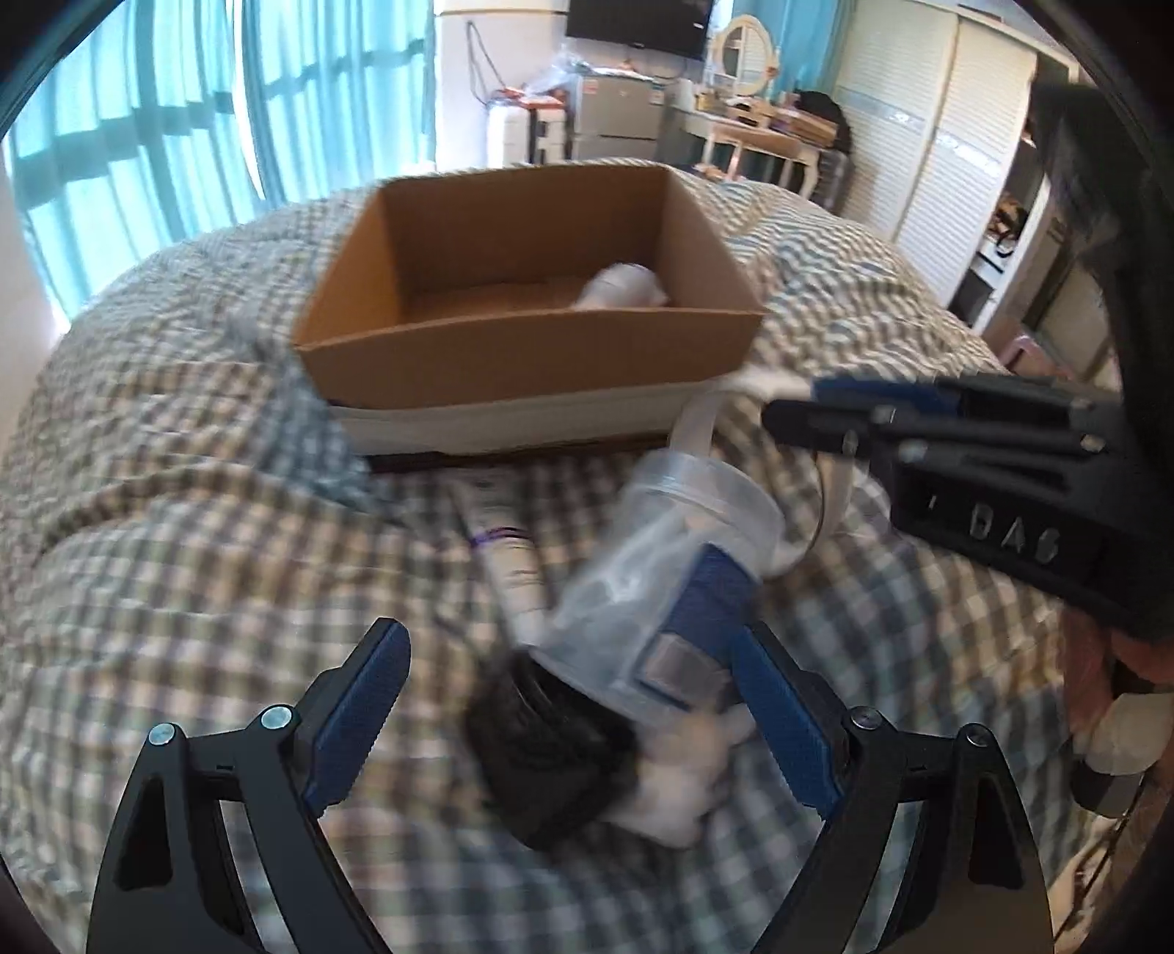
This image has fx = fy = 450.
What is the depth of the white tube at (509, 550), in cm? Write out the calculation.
True size ~ 2.7 cm
Edges: (480, 562), (532, 542)
Size in pixels = sqrt((532 - 480)**2 + (562 - 542)**2) = 56 px
Depth = focal length * true size / size in pixels = 450 * 2.7 / 56 = 21.7 cm
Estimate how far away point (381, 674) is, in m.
0.091
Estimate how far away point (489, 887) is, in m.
0.103
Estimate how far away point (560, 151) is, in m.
1.451
